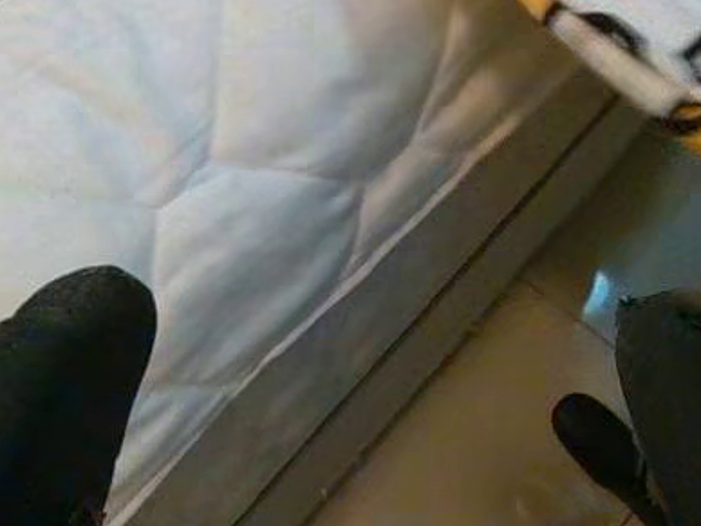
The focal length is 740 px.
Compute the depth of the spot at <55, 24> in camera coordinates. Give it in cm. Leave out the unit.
33.6
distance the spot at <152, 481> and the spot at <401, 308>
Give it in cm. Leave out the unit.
21.9
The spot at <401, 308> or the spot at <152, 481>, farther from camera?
spot at <401, 308>
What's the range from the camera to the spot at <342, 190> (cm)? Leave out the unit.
36.1
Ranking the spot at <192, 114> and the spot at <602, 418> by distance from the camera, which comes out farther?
spot at <602, 418>
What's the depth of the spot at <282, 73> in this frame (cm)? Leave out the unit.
33.7
